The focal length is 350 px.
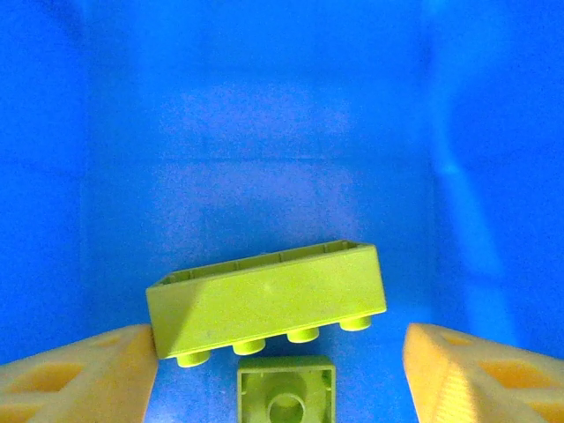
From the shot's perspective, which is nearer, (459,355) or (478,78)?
(459,355)

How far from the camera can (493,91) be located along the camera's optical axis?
0.101 meters

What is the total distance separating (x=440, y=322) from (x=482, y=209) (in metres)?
0.046

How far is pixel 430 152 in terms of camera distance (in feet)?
0.423

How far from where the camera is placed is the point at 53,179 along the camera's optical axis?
0.349ft

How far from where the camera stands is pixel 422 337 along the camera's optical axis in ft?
0.270

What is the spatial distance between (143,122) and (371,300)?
9.8 cm

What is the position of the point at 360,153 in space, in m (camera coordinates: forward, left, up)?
(0.129, -0.031, 0.022)

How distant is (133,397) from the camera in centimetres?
8.0

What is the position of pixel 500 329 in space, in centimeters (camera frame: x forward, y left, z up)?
(9.8, -6.4, -3.3)

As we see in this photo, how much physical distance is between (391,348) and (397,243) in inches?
1.53

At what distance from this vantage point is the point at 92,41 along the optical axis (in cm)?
12.3

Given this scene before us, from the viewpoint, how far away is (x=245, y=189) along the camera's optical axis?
0.126 m

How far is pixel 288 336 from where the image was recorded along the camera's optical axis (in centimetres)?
9.8

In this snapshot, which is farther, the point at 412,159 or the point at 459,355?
the point at 412,159

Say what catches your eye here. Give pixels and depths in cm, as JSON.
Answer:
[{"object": "containers", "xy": [265, 132], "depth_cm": 12.7}]

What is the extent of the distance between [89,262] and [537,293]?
0.135 m

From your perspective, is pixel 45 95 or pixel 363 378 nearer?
pixel 45 95
